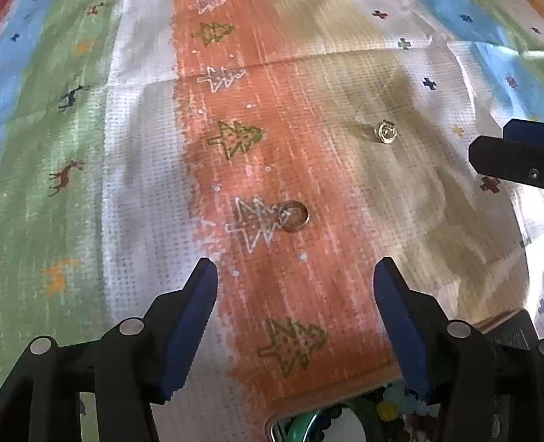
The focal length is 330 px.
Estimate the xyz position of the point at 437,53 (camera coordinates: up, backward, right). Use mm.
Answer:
(176, -285, 176)

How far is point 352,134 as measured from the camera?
0.808 ft

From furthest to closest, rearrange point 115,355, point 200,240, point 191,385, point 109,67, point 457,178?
point 109,67 > point 457,178 > point 200,240 > point 191,385 > point 115,355

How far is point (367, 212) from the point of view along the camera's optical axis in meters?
0.222

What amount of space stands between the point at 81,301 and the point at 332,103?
9.54 inches

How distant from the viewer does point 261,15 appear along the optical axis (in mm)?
298

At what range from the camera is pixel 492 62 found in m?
0.290

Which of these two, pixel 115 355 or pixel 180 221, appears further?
pixel 180 221

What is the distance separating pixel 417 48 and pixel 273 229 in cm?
24.8

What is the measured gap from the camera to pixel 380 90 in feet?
0.867

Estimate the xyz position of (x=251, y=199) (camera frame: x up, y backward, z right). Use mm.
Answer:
(14, -224, -14)

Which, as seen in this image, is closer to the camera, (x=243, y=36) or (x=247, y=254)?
(x=247, y=254)

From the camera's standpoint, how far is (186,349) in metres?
0.089

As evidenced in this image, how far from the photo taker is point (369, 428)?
0.162 meters

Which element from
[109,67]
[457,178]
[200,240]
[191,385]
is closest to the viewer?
[191,385]

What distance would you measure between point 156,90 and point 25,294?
19.8 cm

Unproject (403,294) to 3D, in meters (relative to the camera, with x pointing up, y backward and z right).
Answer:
(-0.023, -0.093, 0.040)

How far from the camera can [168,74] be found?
0.264 meters

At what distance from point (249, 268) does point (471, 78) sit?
294mm

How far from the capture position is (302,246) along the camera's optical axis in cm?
21.1

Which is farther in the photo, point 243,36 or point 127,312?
point 243,36

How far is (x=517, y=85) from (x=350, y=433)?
0.395 m

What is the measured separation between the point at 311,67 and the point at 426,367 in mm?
267
